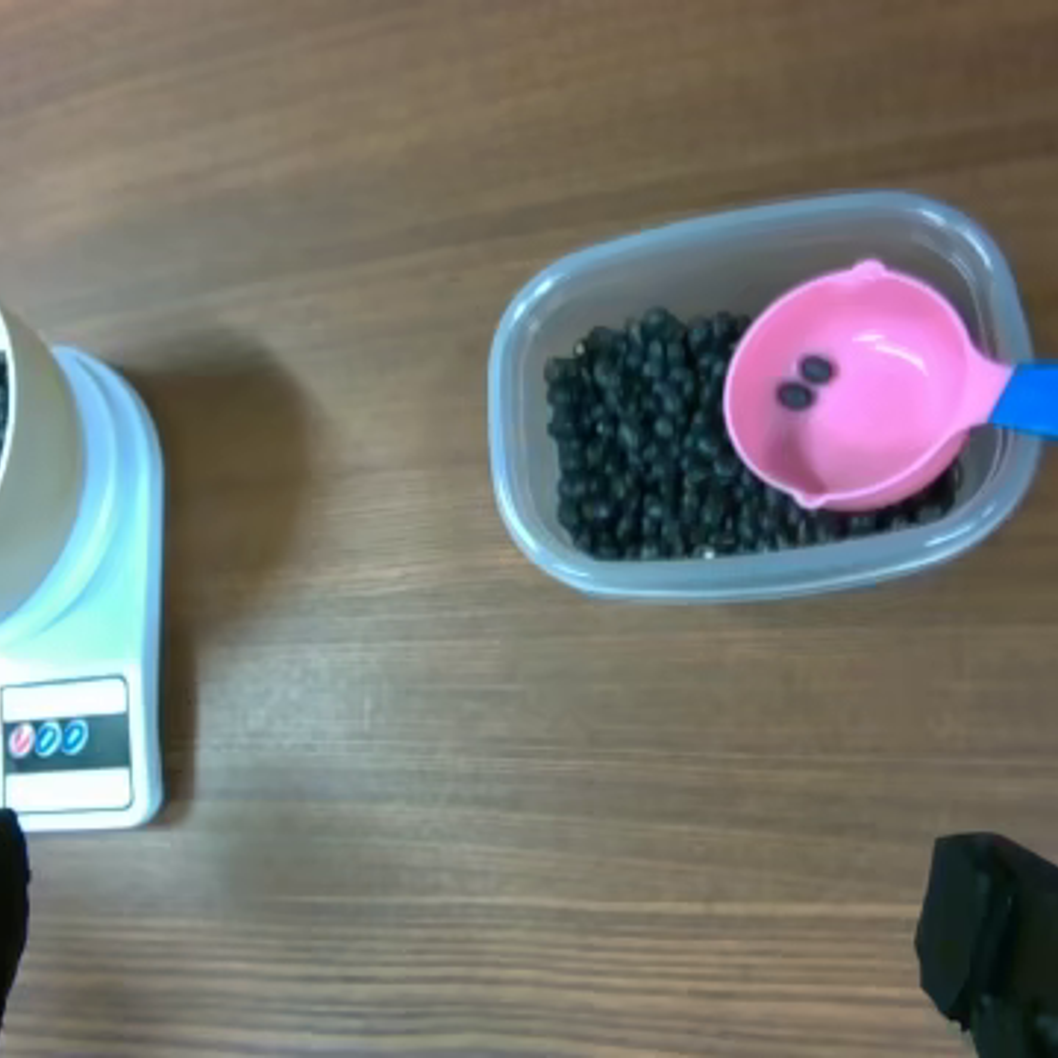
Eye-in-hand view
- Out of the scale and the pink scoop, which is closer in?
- the pink scoop
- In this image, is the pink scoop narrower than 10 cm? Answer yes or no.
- yes
